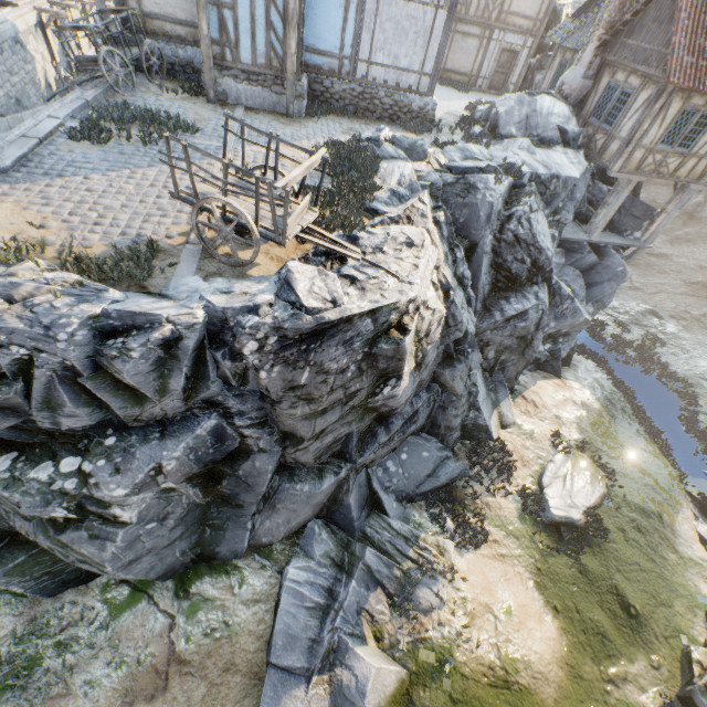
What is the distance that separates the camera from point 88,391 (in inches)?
207

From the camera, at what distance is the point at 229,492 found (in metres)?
7.29

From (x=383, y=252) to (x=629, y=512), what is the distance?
14378mm

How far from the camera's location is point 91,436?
19.3 ft

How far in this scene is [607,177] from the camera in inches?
740

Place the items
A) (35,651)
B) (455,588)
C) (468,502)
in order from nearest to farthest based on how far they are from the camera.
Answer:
(35,651) < (455,588) < (468,502)

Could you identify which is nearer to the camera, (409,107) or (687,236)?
(409,107)

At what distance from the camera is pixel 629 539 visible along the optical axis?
41.7 ft

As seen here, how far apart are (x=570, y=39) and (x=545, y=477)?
20707 millimetres

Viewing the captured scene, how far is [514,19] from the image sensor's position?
65.1 feet

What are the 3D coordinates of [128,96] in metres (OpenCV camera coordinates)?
(-7.05, -8.05, 11.09)

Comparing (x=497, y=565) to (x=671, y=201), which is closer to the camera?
(x=497, y=565)

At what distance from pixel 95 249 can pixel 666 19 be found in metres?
19.4

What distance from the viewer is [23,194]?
6.62m

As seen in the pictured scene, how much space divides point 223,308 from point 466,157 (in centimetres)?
1057

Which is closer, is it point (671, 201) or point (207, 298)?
point (207, 298)

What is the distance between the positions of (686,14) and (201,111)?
1637 centimetres

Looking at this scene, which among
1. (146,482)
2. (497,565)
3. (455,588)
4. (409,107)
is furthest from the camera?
(409,107)

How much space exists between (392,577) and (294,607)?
105 inches

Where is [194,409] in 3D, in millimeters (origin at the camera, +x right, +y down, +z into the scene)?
(-2622, 923, 5848)

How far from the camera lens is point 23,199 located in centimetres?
653

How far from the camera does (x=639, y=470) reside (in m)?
15.2

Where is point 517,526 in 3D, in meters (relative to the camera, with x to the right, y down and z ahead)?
(5.53, 5.82, 11.91)
